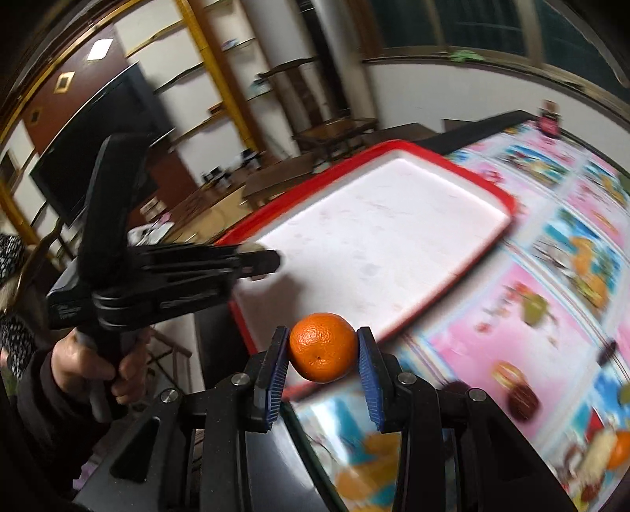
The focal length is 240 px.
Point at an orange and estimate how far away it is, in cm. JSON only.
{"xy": [322, 342], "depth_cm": 10.7}
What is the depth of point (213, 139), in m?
1.577
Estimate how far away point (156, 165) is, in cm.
145.5
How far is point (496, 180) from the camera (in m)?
0.259
